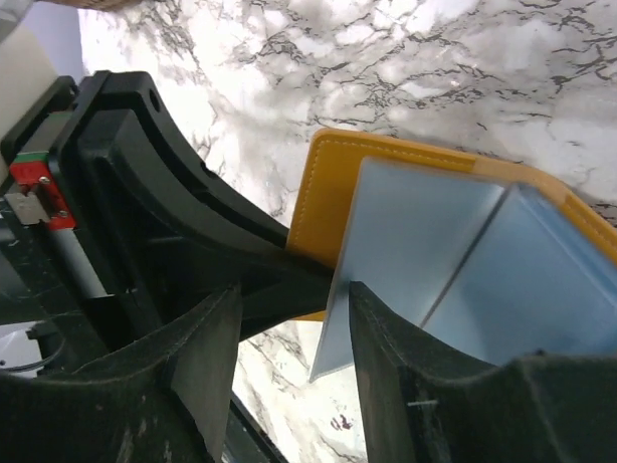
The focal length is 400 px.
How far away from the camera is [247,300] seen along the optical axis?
15.9 cm

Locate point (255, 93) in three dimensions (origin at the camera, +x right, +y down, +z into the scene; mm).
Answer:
(-35, -92, 265)

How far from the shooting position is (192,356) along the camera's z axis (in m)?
0.088

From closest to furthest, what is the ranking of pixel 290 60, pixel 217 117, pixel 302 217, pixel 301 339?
pixel 302 217 → pixel 290 60 → pixel 301 339 → pixel 217 117

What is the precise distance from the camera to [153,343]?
0.289 feet

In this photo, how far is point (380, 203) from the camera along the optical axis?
0.414ft

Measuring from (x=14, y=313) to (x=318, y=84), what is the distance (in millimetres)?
174

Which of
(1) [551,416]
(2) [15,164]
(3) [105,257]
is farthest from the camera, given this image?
(3) [105,257]

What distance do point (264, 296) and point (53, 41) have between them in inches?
24.77

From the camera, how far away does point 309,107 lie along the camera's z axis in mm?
227

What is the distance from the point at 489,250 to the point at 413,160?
0.042m

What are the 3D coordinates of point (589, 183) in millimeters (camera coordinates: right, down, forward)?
(94, -16, 130)

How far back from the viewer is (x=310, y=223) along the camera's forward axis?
0.153 metres

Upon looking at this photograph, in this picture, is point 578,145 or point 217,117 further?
point 217,117

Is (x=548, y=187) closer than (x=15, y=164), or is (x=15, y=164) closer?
(x=15, y=164)

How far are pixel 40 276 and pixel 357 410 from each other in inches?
7.77

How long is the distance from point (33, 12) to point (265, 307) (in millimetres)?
633

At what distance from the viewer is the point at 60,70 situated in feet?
1.962

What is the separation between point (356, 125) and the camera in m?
0.203

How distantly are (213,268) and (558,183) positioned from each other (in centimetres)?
12.2

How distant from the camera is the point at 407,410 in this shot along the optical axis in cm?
5.9

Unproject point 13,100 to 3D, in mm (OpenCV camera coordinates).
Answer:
(-77, -34, 103)
